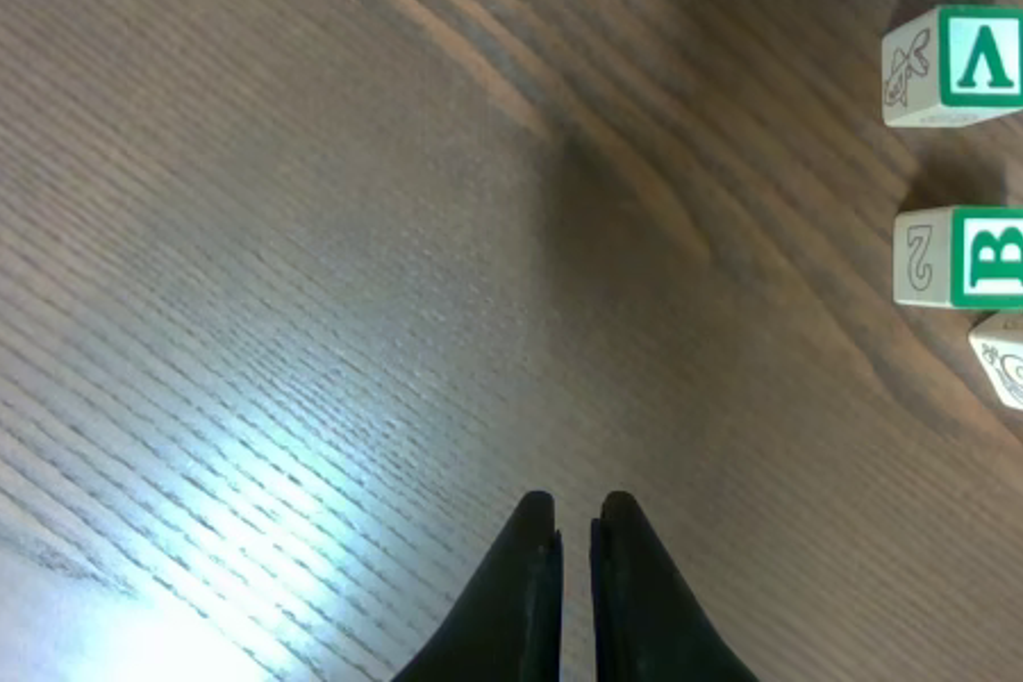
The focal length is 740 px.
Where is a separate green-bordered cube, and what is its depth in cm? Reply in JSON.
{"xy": [996, 264], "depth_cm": 21.8}
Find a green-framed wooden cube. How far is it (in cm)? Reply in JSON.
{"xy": [960, 53], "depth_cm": 21.6}
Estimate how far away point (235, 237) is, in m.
0.218
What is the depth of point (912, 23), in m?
0.228
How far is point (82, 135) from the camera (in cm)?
21.2
